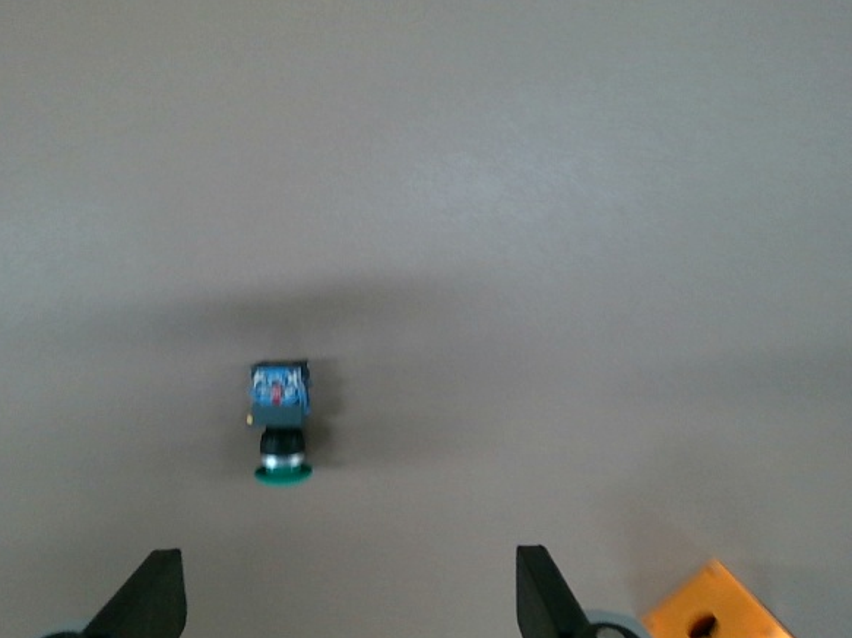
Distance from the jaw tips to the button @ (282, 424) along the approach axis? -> 7.4 in along the approach axis.
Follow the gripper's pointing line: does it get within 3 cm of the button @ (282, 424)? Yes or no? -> No.
